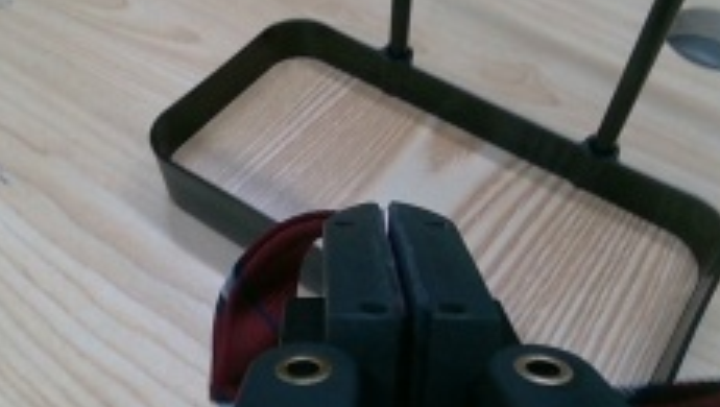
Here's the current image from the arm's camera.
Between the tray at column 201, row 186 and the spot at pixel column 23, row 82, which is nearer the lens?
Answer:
Going with the tray at column 201, row 186.
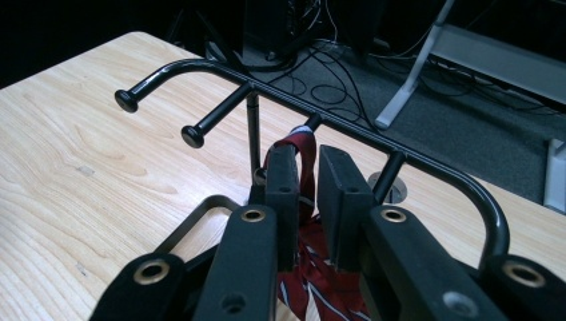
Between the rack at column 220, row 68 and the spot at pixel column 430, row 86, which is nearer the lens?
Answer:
Going with the rack at column 220, row 68.
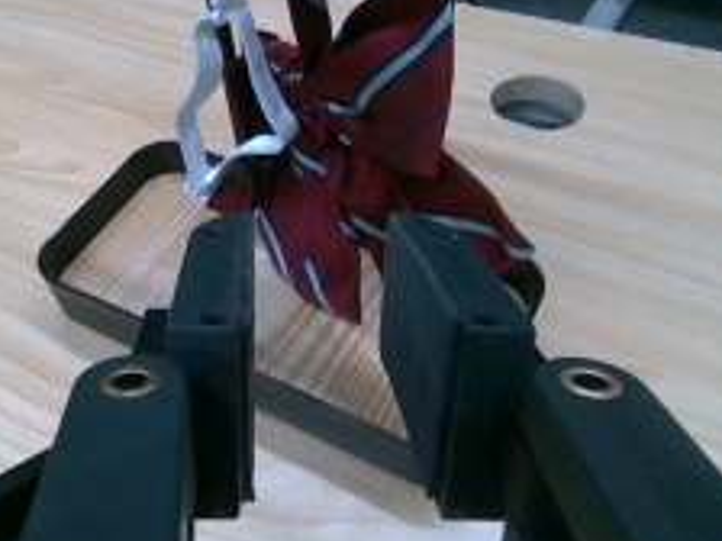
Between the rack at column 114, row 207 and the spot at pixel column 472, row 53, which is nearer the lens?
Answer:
Going with the rack at column 114, row 207.
